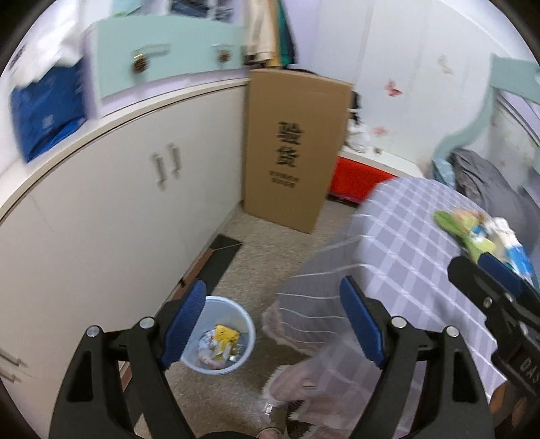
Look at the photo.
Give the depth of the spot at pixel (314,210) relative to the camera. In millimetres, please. approximately 1082 millimetres
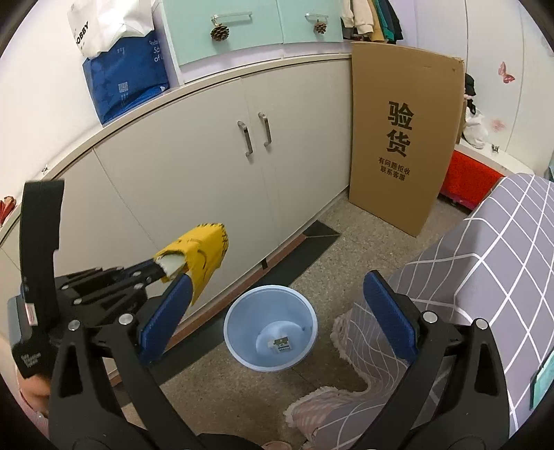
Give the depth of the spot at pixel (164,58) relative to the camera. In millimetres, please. approximately 415 millimetres
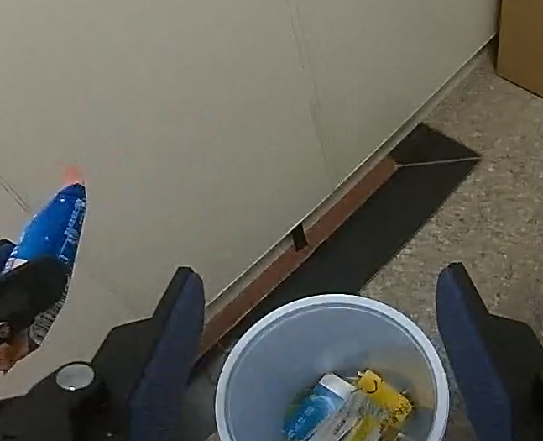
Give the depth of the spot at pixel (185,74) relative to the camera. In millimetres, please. approximately 535 millimetres
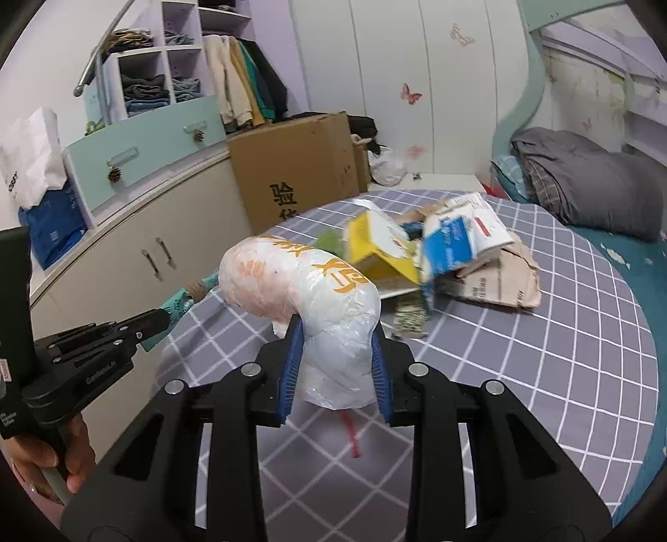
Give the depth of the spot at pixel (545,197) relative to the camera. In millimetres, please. approximately 737 millimetres
